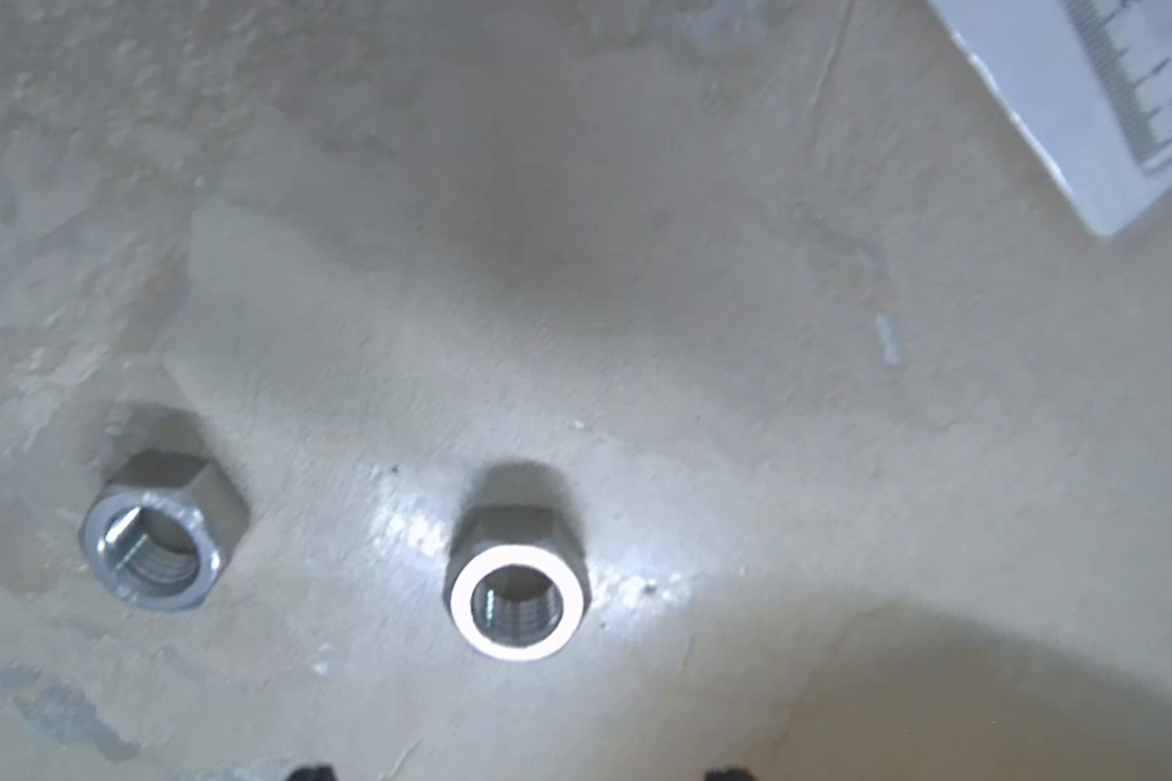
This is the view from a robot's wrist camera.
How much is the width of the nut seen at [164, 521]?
Measured across, the nut seen at [164, 521] comes to 2 centimetres.

